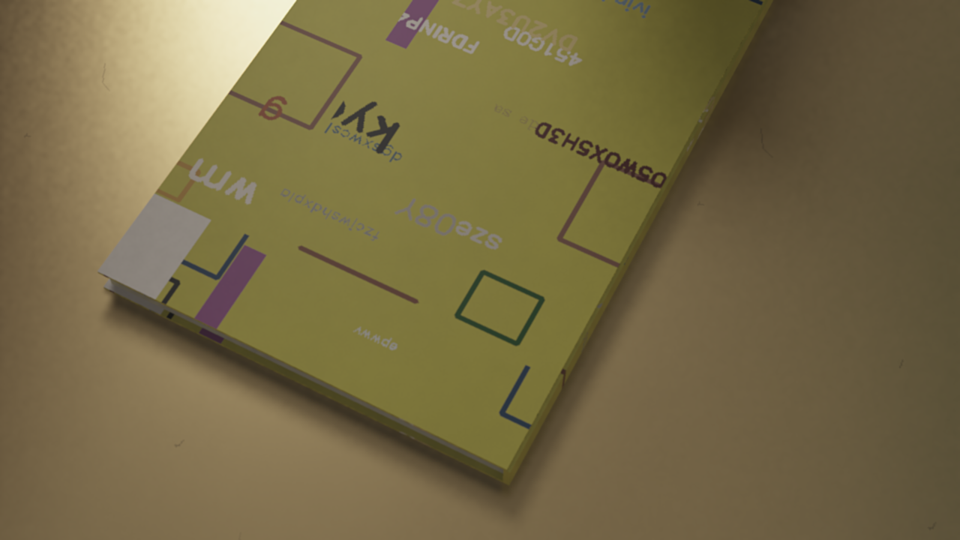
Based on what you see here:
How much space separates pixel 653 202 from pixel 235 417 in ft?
0.446

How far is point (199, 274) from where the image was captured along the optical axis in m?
0.460

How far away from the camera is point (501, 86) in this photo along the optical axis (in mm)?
494

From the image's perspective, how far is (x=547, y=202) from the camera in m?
0.474

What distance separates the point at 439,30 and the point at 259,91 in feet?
0.195

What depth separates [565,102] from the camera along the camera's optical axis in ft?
1.612

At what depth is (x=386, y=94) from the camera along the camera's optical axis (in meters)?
0.492

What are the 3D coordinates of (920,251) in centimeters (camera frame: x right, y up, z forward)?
(13.1, 0.5, 47.9)

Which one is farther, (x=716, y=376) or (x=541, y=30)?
(x=541, y=30)

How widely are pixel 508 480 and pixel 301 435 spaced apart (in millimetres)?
59

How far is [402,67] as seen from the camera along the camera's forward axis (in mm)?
497

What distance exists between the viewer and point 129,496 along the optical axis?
0.437m

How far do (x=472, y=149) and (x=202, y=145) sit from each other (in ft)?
0.265

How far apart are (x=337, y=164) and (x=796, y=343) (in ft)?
0.472

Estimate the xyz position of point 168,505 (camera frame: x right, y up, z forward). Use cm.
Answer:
(-8.4, -6.4, 43.6)

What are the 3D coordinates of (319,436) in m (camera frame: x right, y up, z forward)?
(-0.044, -0.046, 0.447)

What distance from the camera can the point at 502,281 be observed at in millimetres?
460

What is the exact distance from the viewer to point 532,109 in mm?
490

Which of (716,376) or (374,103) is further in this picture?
(374,103)

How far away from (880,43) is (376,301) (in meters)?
0.187
